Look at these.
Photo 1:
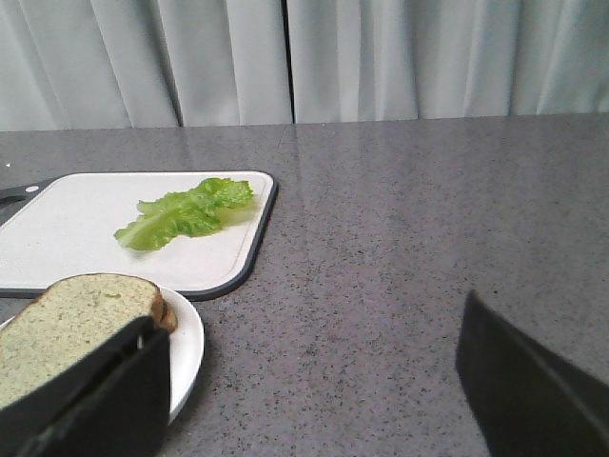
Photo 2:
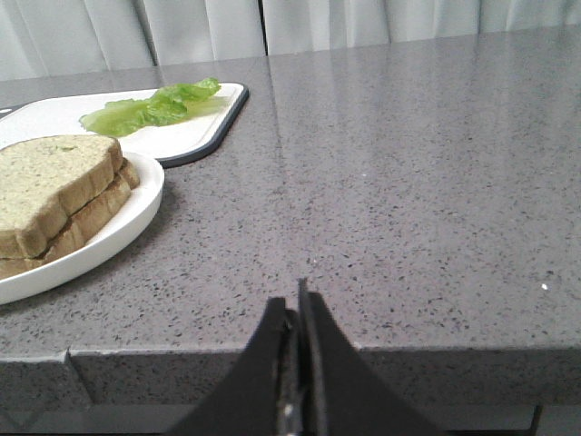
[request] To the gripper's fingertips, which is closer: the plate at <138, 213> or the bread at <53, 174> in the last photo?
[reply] plate
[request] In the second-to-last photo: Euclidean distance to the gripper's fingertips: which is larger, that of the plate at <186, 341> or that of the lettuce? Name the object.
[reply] lettuce
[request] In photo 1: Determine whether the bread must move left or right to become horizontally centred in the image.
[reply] right
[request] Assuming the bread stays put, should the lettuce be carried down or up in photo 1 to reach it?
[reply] down
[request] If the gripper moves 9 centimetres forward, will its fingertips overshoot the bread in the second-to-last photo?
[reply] No.
